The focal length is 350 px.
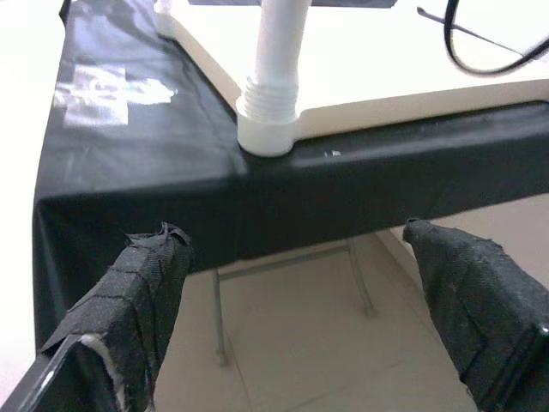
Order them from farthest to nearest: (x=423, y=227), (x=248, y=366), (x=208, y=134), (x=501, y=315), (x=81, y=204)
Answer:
(x=248, y=366), (x=208, y=134), (x=81, y=204), (x=423, y=227), (x=501, y=315)

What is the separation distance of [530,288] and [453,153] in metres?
0.342

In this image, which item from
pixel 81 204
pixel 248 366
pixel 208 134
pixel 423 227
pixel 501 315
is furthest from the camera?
pixel 248 366

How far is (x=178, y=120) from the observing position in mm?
338

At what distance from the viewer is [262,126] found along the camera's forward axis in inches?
11.51

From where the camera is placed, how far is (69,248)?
261 millimetres

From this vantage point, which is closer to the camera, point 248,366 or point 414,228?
point 414,228

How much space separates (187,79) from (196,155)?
0.152m

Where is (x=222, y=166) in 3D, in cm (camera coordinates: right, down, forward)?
(-4.8, -3.5, 29.7)

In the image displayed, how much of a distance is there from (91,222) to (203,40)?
11.08 inches

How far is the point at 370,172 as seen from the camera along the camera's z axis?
337 millimetres

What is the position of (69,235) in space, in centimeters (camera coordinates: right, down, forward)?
(-15.6, 2.1, 25.6)

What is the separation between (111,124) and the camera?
1.041 feet

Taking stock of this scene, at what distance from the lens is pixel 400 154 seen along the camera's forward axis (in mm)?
351

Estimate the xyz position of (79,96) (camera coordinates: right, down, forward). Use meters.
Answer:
(-0.201, -0.112, 0.345)

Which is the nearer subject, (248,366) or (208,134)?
(208,134)

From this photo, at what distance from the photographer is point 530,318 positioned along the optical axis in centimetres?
6.1

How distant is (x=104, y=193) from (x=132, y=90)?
0.531 ft

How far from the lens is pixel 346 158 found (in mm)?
332

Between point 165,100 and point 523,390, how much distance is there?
0.371 m

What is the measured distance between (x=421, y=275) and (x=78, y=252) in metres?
0.259

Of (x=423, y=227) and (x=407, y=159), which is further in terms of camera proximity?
(x=407, y=159)

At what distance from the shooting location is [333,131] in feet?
1.160
